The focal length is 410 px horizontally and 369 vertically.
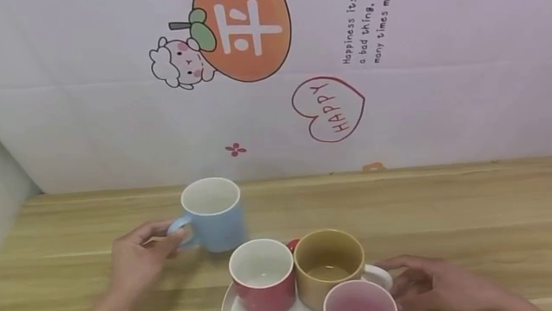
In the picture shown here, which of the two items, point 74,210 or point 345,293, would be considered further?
point 74,210

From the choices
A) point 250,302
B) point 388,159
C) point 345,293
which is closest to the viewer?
point 345,293

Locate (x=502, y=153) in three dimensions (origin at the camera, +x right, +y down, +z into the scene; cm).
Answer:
(41.4, -0.3, 75.3)

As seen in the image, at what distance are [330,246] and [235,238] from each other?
16.3cm

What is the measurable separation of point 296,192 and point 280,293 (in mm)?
251

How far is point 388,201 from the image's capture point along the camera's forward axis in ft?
2.239

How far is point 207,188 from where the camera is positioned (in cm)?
55.5

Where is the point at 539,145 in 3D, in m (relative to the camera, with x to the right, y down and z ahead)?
(0.467, -0.019, 0.731)

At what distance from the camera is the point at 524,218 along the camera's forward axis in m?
0.637

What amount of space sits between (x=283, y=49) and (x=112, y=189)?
0.449 m

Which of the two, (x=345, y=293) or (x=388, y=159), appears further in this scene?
(x=388, y=159)

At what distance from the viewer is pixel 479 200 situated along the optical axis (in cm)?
67.3

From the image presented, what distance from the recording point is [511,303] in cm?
41.9

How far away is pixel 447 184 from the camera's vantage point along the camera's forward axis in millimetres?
712

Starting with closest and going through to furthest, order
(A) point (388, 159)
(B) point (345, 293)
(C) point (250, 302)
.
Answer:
(B) point (345, 293)
(C) point (250, 302)
(A) point (388, 159)

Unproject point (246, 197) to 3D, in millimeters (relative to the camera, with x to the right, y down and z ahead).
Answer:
(-52, 82, 714)

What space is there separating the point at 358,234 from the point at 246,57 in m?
0.338

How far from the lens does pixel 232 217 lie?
58.0cm

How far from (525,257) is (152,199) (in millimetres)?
634

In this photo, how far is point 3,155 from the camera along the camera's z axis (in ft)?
2.311

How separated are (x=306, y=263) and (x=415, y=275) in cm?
14.5

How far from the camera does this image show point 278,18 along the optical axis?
0.550 metres
